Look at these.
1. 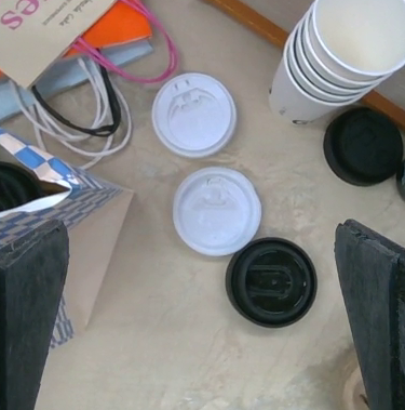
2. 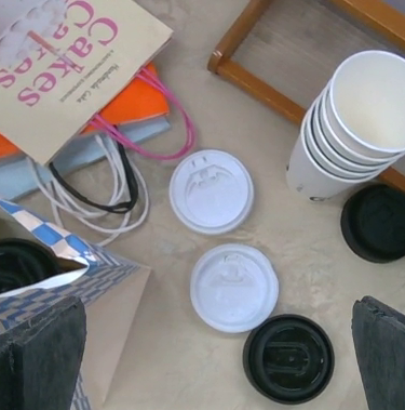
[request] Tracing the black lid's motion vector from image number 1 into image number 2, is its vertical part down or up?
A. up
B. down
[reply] B. down
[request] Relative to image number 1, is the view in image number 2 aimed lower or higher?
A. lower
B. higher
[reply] B. higher
